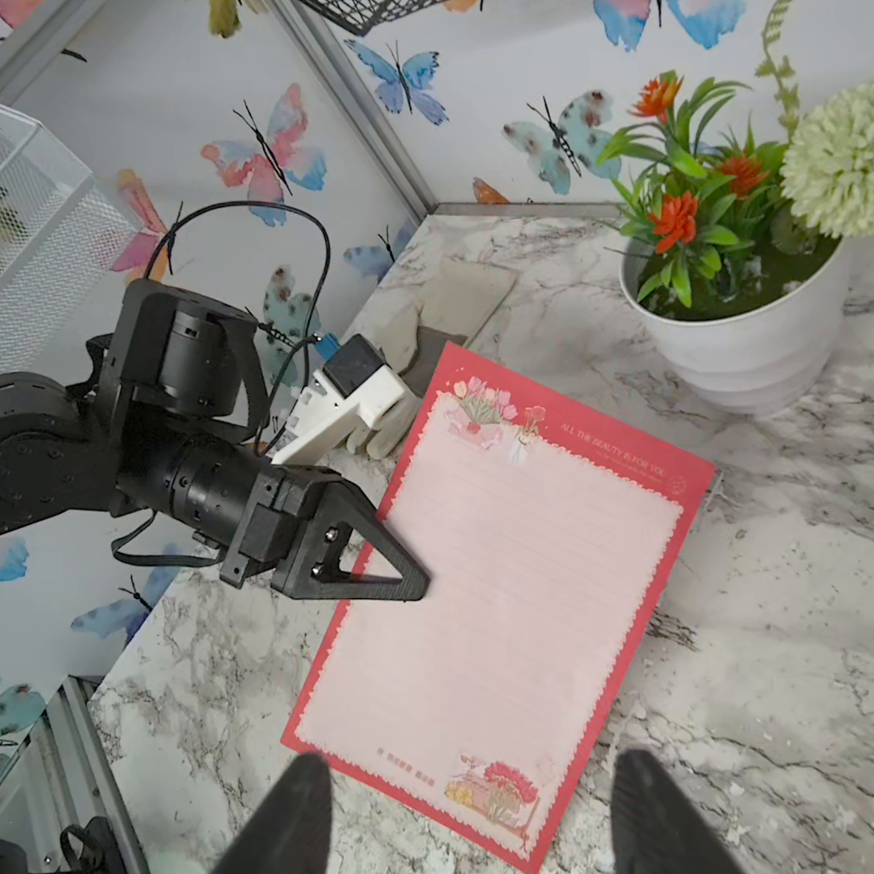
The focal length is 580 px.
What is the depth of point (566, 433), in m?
0.323
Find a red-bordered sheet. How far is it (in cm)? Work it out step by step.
Location: (459, 690)
Opposite edges: (407, 803), (582, 405)
Size in pixels = √((582 − 407)² + (803 − 405)²) = 435 px
Actual size ≈ 23.2 cm
Distance from the camera = focal length × actual size ÷ size in pixels = 580 × 23.2 ÷ 435 = 30.9 cm
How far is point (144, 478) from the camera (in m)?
0.316
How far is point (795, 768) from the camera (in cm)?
29.9
